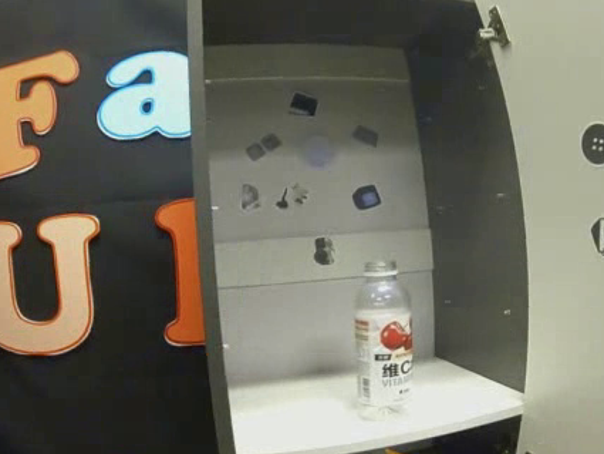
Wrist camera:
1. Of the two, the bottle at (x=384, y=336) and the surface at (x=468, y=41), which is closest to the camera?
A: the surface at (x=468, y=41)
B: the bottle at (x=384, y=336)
B: the bottle at (x=384, y=336)
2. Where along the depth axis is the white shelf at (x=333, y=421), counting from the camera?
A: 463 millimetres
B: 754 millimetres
A: 463 millimetres
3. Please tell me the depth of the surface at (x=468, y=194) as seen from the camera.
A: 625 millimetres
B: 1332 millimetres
A: 625 millimetres
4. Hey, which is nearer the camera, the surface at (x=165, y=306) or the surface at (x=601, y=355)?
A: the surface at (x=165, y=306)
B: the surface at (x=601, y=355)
B: the surface at (x=601, y=355)
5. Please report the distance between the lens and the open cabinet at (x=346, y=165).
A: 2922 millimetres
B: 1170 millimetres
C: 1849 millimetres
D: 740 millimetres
D: 740 millimetres
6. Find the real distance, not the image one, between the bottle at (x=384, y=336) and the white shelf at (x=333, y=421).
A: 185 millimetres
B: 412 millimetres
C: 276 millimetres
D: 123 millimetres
D: 123 millimetres
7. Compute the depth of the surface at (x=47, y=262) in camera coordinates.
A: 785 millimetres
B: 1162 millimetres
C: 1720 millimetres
A: 785 millimetres
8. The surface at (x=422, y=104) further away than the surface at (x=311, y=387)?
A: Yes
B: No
A: Yes
